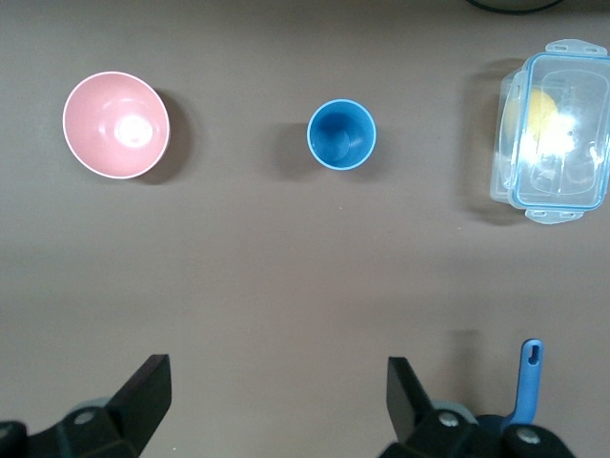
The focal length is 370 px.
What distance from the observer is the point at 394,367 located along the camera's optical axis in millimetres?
140

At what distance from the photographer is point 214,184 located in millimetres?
544

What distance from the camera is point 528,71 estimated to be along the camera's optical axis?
18.76 inches

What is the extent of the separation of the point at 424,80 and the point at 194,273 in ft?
1.47

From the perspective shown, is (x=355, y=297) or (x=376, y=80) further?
(x=355, y=297)

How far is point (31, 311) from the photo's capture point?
0.56 metres

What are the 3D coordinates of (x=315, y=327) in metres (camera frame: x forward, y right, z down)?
(0.583, 0.014, 0.154)

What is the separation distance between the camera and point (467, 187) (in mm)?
565

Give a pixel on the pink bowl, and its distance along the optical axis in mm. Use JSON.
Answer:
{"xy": [114, 123], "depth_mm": 509}

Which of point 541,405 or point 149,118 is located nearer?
point 149,118

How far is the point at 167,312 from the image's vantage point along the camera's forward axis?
22.34 inches

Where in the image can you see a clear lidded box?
[554,125]

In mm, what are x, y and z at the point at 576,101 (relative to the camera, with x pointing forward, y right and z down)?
(507, 373, -179)

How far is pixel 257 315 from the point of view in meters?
0.57

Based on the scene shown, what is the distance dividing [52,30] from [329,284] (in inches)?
20.91

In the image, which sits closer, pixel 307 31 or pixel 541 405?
pixel 307 31

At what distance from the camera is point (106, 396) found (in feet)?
1.91

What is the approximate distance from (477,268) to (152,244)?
50.7cm

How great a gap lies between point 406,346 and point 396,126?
1.140ft
